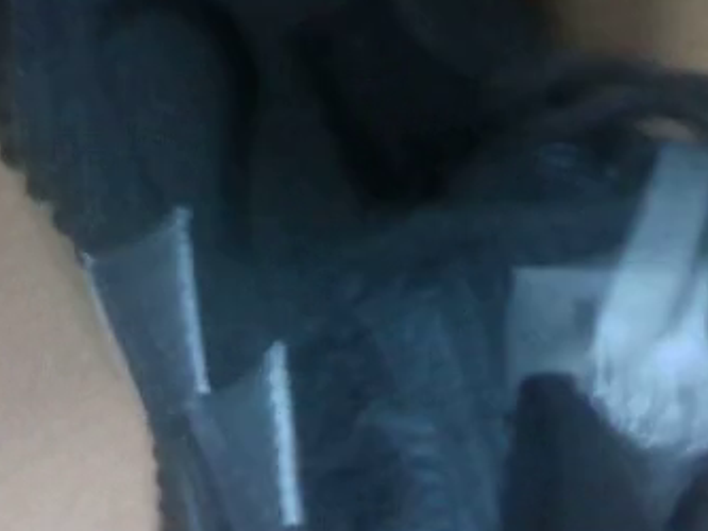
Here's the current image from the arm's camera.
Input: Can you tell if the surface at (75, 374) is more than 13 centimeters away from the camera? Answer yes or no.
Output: Yes
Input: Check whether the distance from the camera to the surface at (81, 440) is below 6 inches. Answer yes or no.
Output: No
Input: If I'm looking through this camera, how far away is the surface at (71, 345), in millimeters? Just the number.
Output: 224
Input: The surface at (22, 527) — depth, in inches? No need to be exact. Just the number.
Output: 9
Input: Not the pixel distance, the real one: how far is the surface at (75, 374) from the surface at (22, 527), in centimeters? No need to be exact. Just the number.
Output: 3
